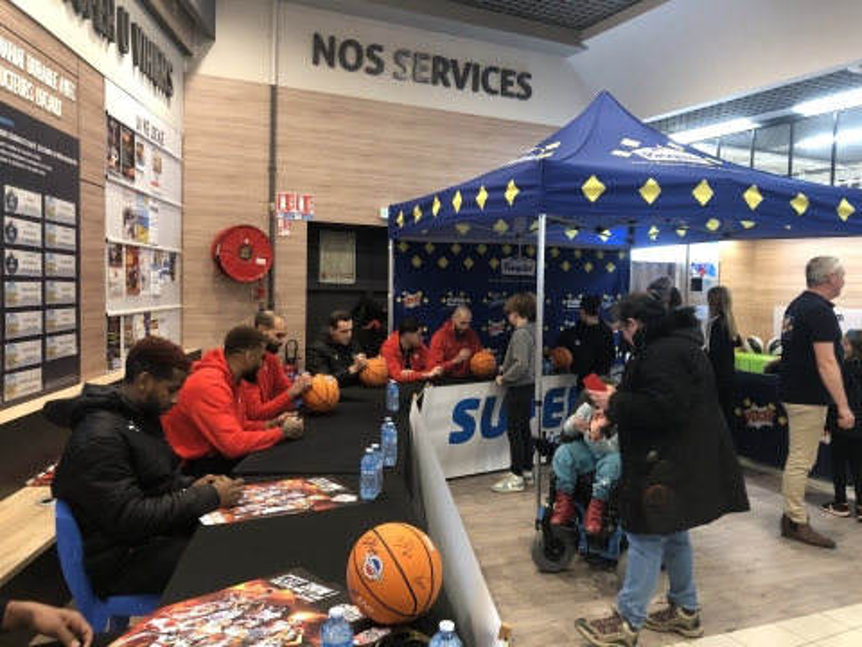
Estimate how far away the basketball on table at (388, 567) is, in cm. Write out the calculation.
Edges: (392, 522), (392, 625)
True span: about 22.7 cm
Apparent span = 625 - 522 = 103 px
Focal length: about 610 px
Depth = focal length * true span / apparent span = 610 * 22.7 / 103 = 134.4 cm
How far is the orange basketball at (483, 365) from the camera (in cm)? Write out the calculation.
Edges: (483, 349), (483, 377)
True span: about 25.8 cm
Apparent span = 377 - 349 = 28 px
Depth = focal length * true span / apparent span = 610 * 25.8 / 28 = 562.1 cm
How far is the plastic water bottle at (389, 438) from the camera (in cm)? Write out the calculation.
Edges: (388, 416), (388, 466)
True span: about 22.8 cm
Apparent span = 466 - 416 = 50 px
Depth = focal length * true span / apparent span = 610 * 22.8 / 50 = 278.2 cm
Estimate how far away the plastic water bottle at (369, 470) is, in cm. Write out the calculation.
Edges: (369, 447), (369, 500)
True span: about 19.3 cm
Apparent span = 500 - 447 = 53 px
Depth = focal length * true span / apparent span = 610 * 19.3 / 53 = 222.1 cm
